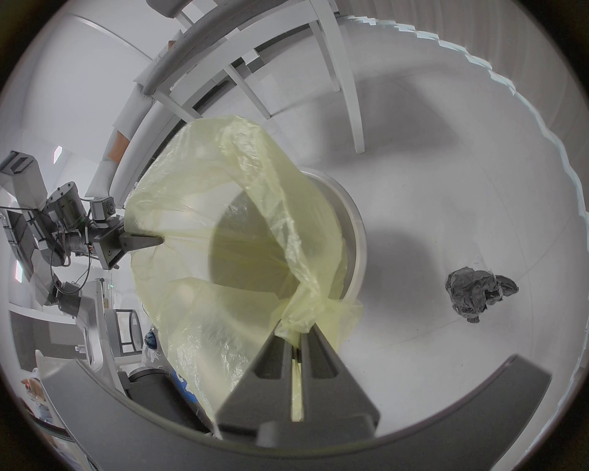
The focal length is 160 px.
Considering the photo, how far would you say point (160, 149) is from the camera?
1353 mm

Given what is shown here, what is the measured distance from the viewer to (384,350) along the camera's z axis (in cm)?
28.3

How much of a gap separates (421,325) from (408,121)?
564 millimetres

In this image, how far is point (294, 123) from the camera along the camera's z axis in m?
0.554

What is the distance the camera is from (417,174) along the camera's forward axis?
327 mm

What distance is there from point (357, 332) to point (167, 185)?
16.64 inches

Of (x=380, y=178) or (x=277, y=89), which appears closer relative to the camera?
(x=380, y=178)

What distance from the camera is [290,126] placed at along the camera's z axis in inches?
21.93

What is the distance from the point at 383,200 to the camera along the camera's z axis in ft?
1.172

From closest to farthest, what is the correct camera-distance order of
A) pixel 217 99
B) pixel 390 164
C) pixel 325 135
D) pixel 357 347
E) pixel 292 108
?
pixel 357 347 < pixel 390 164 < pixel 325 135 < pixel 292 108 < pixel 217 99

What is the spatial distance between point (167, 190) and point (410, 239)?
42.5 centimetres

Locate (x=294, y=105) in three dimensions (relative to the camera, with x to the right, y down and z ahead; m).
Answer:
(0.004, -0.584, 0.585)

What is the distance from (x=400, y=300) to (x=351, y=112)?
0.431 m

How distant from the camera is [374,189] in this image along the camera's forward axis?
14.71 inches

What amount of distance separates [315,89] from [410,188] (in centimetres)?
62.2

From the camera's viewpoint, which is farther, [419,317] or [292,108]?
[292,108]

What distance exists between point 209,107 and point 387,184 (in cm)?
166.6

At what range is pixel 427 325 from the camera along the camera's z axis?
0.256 m

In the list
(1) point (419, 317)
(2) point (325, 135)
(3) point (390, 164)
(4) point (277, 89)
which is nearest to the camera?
(1) point (419, 317)

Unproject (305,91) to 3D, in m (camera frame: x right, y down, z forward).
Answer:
(0.053, -0.676, 0.583)

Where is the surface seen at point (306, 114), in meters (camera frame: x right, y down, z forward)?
(0.049, -0.485, 0.538)

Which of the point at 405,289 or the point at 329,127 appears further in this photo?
the point at 329,127

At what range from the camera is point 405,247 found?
12.41 inches
